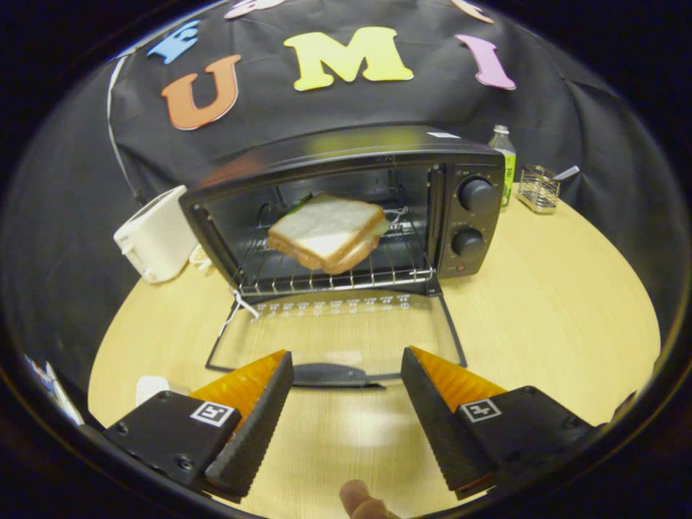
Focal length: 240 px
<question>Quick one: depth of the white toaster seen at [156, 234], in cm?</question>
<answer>34.3 cm</answer>
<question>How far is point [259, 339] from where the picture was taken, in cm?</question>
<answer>25.5 cm</answer>
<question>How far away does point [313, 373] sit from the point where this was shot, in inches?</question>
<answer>7.8 in</answer>
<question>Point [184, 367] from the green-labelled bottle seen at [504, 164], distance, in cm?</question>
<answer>43.0 cm</answer>
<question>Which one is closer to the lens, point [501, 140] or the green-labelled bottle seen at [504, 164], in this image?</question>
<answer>The green-labelled bottle seen at [504, 164]</answer>
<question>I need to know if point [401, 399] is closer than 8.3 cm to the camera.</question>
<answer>No</answer>
